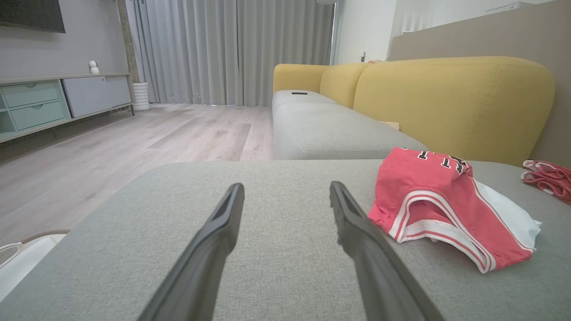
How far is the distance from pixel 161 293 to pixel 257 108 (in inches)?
148.57

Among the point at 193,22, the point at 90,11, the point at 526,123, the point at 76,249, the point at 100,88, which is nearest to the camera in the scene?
the point at 76,249

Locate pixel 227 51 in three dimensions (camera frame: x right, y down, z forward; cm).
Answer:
(-95.0, -192.4, 351.5)

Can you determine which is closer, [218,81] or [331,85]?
[331,85]

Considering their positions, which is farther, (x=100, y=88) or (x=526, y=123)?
(x=100, y=88)

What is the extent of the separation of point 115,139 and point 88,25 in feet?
5.463

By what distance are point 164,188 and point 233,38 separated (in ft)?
12.357

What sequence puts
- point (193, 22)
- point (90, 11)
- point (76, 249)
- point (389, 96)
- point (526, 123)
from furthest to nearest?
1. point (193, 22)
2. point (90, 11)
3. point (389, 96)
4. point (526, 123)
5. point (76, 249)

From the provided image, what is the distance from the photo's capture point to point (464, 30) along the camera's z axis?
3.553ft

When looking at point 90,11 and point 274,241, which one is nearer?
point 274,241

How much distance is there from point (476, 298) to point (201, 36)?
4.182 m

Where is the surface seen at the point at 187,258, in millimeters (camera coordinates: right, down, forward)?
(-30, 27, 66)

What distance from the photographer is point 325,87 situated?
8.534 feet

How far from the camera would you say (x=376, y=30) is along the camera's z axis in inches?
80.61

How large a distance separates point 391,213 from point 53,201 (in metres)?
1.419

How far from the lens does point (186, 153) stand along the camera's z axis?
1.617 metres

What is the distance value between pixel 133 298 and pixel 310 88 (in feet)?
10.001

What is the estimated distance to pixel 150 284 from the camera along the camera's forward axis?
22.7cm

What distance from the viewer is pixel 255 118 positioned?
2.878 m

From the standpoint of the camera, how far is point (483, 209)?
29.6cm

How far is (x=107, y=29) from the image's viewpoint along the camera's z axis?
8.707 ft

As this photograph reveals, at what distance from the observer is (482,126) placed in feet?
2.335

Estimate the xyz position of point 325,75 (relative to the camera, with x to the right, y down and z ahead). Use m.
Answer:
(0.487, -1.154, 2.651)
